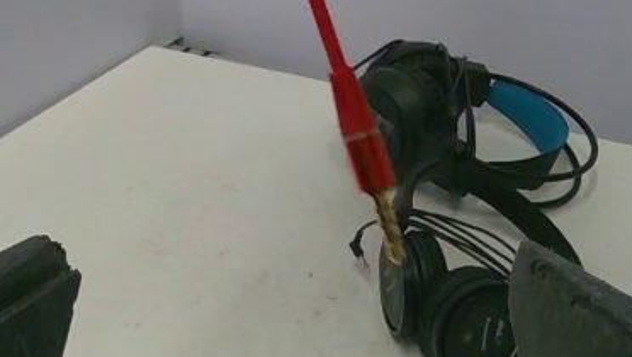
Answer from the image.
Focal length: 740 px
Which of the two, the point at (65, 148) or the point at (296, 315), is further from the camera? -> the point at (65, 148)
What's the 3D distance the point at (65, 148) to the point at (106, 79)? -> 6.1 inches
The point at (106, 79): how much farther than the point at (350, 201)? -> 7.7 inches
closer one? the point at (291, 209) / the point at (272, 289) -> the point at (272, 289)
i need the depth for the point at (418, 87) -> 24.4 inches
